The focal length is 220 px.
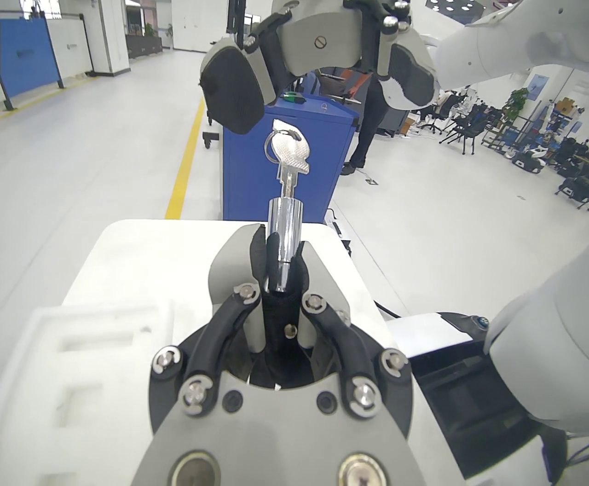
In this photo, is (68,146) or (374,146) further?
(374,146)

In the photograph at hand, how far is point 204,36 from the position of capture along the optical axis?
213.09 inches

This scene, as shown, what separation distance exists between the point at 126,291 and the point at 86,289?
0.234 feet

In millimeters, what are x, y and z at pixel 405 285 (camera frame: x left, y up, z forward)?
(-841, -264, 1483)

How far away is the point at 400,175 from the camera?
9.744 ft

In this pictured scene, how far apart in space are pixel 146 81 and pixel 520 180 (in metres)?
7.746

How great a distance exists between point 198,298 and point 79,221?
1456mm

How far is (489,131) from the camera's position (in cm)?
499.6

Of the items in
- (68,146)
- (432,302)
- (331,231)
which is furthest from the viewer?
(68,146)

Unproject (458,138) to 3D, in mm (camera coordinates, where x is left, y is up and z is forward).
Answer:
(-4319, 2649, 5138)

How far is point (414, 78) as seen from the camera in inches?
5.05

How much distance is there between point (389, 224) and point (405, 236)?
190 mm

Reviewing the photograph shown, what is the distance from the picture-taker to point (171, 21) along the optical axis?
5.066m

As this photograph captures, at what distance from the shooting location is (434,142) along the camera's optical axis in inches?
188.93

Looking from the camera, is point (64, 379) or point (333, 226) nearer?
point (64, 379)

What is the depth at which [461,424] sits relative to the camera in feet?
1.807

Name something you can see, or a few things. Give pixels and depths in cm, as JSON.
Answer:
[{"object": "blue cabinet", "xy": [248, 175], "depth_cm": 110.6}, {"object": "cylinder", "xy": [285, 221], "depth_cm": 12.0}]

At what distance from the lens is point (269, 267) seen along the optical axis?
0.360 feet
